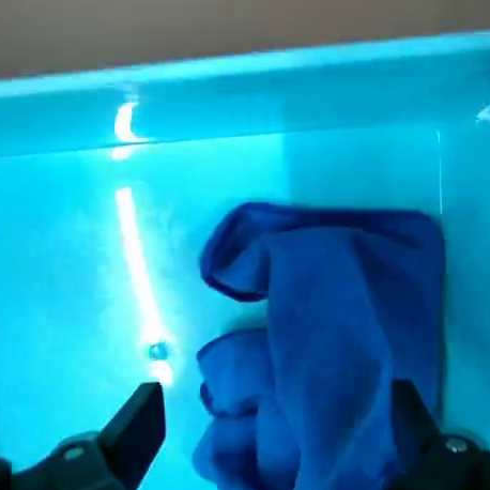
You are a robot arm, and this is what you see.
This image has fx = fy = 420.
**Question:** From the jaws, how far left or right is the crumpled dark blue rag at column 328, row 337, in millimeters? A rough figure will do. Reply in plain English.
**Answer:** Roughly 19 millimeters right for the crumpled dark blue rag at column 328, row 337.

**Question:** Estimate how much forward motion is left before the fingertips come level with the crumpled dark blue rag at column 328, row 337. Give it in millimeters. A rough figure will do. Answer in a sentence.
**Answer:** It's 15 millimeters.

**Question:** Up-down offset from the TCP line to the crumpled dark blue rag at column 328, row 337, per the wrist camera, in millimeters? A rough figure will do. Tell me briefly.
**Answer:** Looks like 14 millimeters up.

